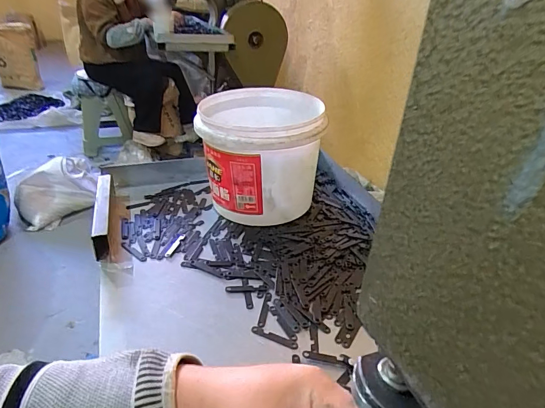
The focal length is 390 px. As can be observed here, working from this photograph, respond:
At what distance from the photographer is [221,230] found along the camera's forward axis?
567mm

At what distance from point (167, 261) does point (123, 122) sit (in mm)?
2249

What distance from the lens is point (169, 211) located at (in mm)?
600

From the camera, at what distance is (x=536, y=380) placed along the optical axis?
0.065m

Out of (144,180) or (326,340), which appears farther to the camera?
(144,180)

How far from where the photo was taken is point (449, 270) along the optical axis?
80 mm

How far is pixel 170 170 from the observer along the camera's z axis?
2.283 ft

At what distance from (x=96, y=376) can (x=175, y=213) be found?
34.1cm

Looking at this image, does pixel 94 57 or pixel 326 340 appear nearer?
pixel 326 340

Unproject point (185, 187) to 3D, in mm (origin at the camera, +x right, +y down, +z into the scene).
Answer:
(-150, -28, 666)

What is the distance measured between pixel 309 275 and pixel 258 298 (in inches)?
2.87

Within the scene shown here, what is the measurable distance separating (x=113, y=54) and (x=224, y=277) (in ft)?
6.784

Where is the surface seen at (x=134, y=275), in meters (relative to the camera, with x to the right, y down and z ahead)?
(-0.170, 0.088, 0.475)

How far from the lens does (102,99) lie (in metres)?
2.437

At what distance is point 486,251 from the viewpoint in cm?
7.1

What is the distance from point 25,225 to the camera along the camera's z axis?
1.852m

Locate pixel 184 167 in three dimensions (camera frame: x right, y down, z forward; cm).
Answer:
(-16.0, -6.6, 70.1)

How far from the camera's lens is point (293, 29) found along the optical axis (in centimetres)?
231.6

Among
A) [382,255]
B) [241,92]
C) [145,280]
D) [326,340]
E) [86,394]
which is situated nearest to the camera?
[382,255]

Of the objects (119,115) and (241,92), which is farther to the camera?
(119,115)

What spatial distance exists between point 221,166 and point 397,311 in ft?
1.490

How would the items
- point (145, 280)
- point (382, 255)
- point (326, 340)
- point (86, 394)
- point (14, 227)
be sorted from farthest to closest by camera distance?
point (14, 227) > point (145, 280) > point (326, 340) > point (86, 394) > point (382, 255)

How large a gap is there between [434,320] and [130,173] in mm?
651
